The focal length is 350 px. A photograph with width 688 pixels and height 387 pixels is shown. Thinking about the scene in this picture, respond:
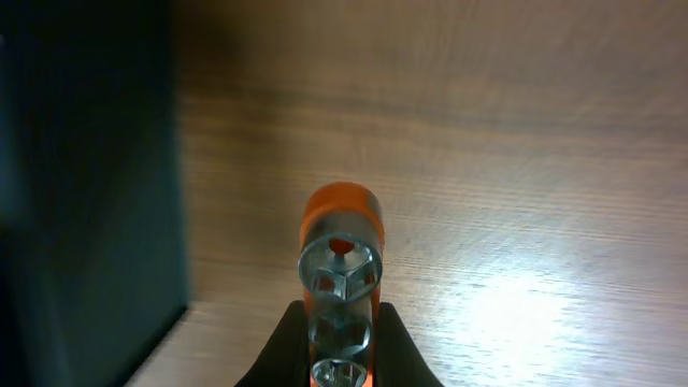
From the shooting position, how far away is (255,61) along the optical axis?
16.1 centimetres

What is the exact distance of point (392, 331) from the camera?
0.237 ft

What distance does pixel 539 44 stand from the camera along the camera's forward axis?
151 millimetres

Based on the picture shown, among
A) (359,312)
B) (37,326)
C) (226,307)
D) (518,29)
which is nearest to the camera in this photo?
(359,312)

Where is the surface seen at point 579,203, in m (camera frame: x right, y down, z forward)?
(0.116, 0.006, 0.168)

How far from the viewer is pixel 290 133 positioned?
0.169m

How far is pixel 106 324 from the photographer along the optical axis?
136 millimetres

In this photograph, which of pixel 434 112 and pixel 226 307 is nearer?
pixel 434 112

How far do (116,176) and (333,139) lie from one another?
92mm

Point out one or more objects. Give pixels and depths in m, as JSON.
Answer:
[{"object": "container wall", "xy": [87, 161], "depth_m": 0.122}, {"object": "rail", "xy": [339, 253], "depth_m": 0.074}]

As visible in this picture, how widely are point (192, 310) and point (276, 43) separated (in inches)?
5.98

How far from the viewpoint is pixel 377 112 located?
16.3 cm

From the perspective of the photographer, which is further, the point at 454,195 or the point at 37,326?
the point at 454,195

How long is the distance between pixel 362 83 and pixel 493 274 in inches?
4.63

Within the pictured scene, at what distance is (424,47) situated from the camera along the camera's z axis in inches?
6.08

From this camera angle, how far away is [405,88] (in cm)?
16.0

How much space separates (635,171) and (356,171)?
13.1 cm

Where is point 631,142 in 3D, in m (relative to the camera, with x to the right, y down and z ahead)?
(0.134, -0.023, 0.159)
